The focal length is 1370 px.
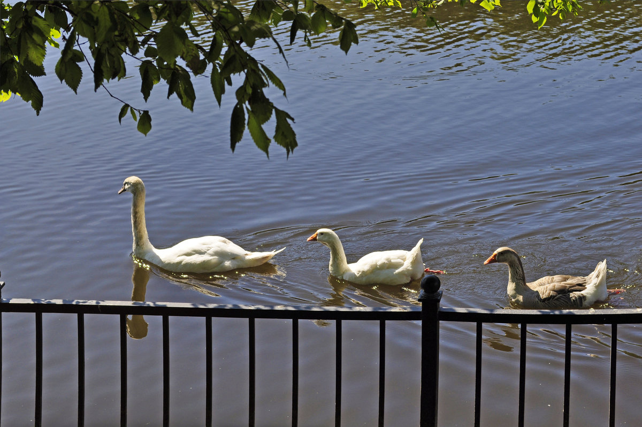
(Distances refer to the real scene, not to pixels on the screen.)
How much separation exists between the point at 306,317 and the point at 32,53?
1.95 meters

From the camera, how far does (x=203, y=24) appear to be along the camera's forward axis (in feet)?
142

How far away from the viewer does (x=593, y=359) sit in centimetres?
1272

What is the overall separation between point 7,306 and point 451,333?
294 inches

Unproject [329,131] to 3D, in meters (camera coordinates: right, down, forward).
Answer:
(0.17, -1.66, 27.81)

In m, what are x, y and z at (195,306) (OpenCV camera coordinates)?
(-0.62, 0.46, 6.80)

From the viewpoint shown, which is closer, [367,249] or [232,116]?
[232,116]

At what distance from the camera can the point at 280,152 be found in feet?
88.2

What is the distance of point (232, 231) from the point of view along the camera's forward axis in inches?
781

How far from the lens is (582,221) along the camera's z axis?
63.1ft

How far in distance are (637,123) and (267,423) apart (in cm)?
1810

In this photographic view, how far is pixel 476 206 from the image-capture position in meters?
20.5

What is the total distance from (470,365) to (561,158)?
1229 centimetres

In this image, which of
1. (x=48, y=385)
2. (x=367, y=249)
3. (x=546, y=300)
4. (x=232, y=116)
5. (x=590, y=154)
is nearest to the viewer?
(x=232, y=116)

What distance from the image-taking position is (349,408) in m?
11.2

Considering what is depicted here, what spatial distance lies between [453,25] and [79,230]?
26.9 m

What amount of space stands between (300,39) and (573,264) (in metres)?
25.8

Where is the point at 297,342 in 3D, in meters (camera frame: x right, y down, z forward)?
(-0.12, 0.64, 6.84)

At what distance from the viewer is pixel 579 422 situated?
35.3 feet

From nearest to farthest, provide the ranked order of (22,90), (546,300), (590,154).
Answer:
(22,90) < (546,300) < (590,154)

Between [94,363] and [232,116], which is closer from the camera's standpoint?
[232,116]

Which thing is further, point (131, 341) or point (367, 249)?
point (367, 249)

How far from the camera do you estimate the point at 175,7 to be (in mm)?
5969
